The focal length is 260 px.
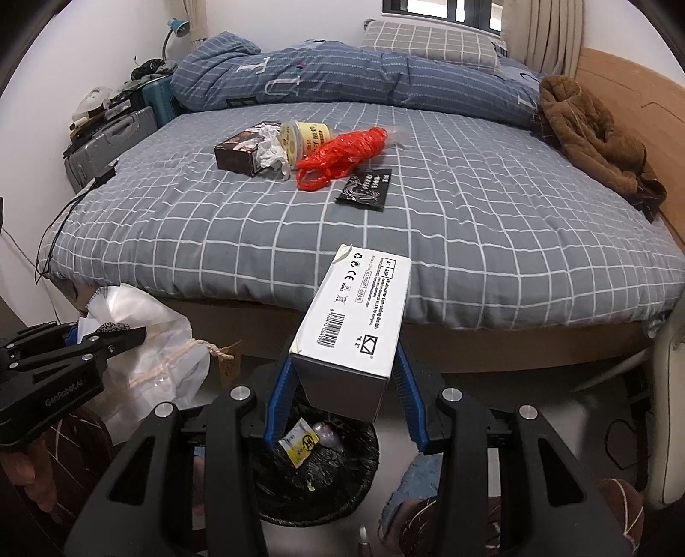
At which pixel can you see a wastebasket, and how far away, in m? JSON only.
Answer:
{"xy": [317, 467], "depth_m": 0.524}

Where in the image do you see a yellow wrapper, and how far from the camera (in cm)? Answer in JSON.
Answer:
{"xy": [300, 446], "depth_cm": 54.6}

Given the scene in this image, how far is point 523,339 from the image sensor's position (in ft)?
1.138

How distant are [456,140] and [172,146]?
79.5cm

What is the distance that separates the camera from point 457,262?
278 millimetres

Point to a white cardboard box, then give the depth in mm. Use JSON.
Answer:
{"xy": [355, 319], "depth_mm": 109}

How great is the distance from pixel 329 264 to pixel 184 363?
6.96 inches

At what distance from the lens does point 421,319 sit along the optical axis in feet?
0.952

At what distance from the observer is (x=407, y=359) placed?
0.321 ft

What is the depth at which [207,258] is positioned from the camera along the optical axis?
28.5 centimetres

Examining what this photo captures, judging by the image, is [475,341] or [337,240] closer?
[337,240]

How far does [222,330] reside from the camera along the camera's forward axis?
1.335ft

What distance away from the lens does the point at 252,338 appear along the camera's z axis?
16.30 inches

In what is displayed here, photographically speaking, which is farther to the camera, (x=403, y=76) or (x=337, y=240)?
(x=403, y=76)

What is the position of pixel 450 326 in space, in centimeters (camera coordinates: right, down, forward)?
(11.9, 5.5, 29.1)

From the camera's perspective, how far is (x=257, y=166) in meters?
0.394

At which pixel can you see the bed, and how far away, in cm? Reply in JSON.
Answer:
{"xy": [471, 240], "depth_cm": 29.2}

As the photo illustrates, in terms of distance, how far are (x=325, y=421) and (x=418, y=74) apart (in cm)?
112.0

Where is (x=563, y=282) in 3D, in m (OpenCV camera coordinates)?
(0.278, 0.005, 0.260)

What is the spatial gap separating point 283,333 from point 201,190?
0.878 ft

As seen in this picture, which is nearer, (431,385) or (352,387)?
(431,385)
